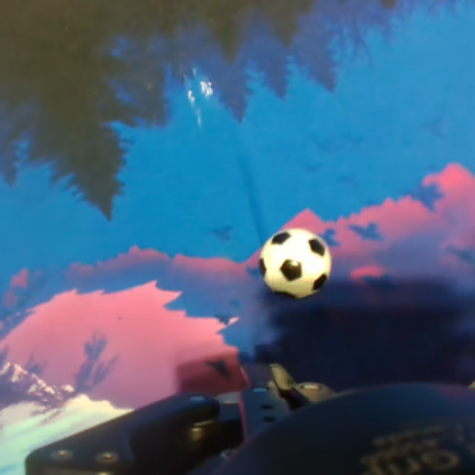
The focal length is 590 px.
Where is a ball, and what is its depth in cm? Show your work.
Location: (294, 263)
Edge pixels: (262, 252), (329, 271)
Apparent span = √((329 − 262)² + (271 − 252)²) = 70 px
Real span ≈ 3.3 cm
Depth = focal length × real span ÷ apparent span = 590 × 3.3 ÷ 70 = 27.8 cm
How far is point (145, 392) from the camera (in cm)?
33.7
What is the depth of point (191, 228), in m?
0.324
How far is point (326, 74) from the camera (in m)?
0.310
